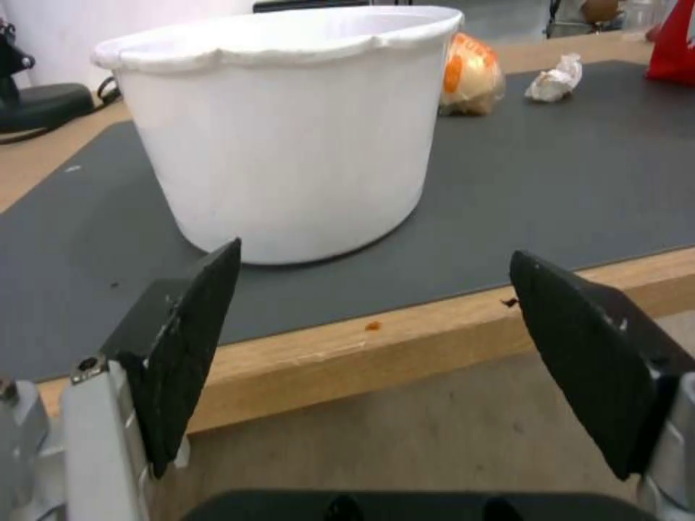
<question>between pixel 625,202 and pixel 266,243 which is further from camera
Tell me briefly.</question>
<answer>That would be pixel 625,202.</answer>
<question>how much further back is the crumpled white tissue at 553,79 compared to pixel 567,188
Roughly is fine. Tell me briefly.</question>
<answer>My estimate is 14 centimeters.</answer>
<question>From the camera's point of view, is pixel 473,27 more than 600 centimeters away?</question>
<answer>No</answer>
<question>pixel 69,192 vs pixel 114,101, which is further away
Tell me briefly.</question>
<answer>That's pixel 114,101.</answer>
<question>dist pixel 114,101 to the crumpled white tissue at 553,79? Roughly is fine. Tell me briefly.</question>
<answer>Straight line: 66 centimeters.</answer>
<question>what depth is pixel 616,119 at
Roughly is fine. Tell me briefly.</question>
<answer>Estimated at 36 centimeters.</answer>
<question>Quick check: how far is pixel 473,27 from pixel 69,192? Roughly is fine. Tell me briefly.</question>
<answer>Just about 336 centimeters.</answer>
